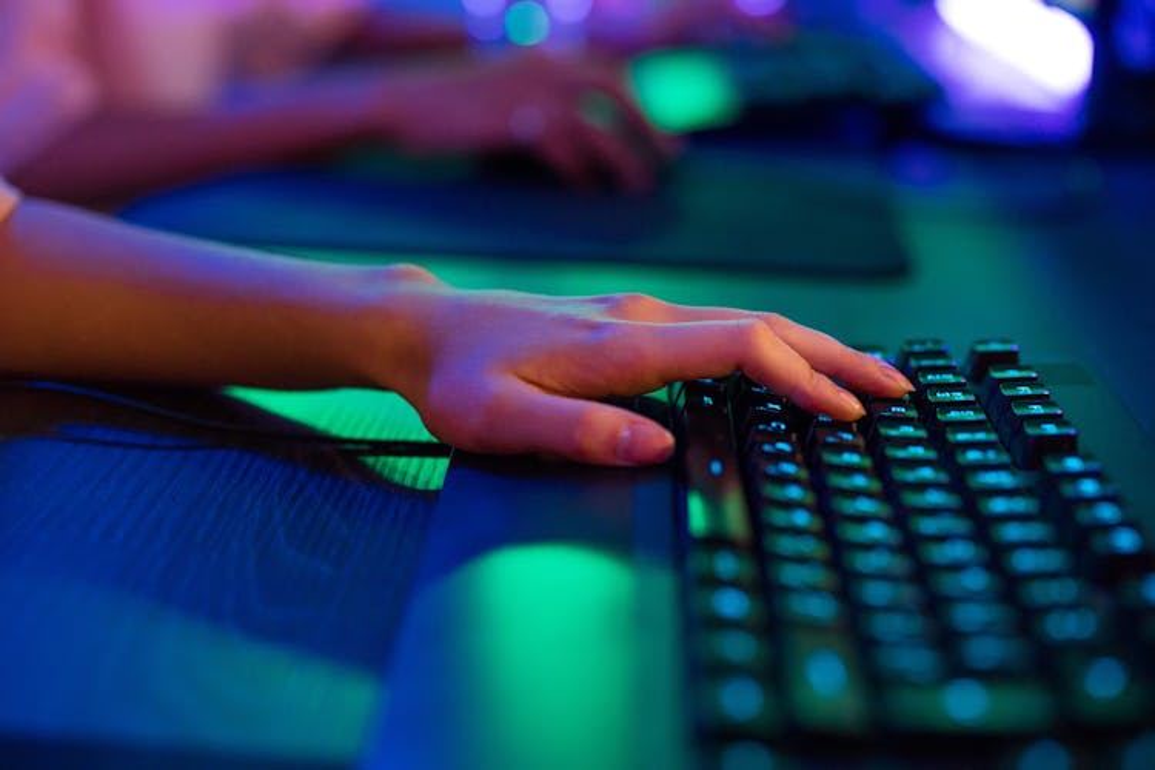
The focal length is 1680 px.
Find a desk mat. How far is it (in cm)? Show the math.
Position in the image: (559, 220)
Edges: (128, 208), (892, 220)
Apparent size = √((892 - 128)² + (220 - 208)²) = 764 px
Actual size ≈ 38.0 cm
Distance from the camera = focal length · actual size / apparent size = 1680 · 38.0 / 764 = 83.6 cm
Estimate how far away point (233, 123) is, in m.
0.967
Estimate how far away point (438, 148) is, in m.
0.947
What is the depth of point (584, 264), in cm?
76.0
